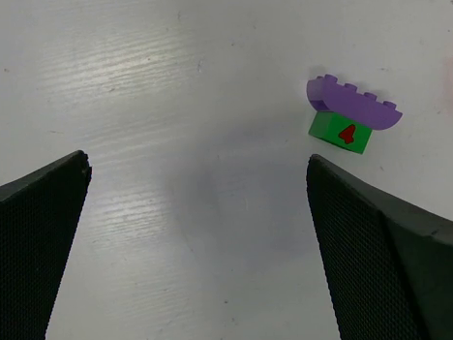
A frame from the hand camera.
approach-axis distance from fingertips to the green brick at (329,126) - 8.0 centimetres
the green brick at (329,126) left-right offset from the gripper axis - 8.7 centimetres to the right
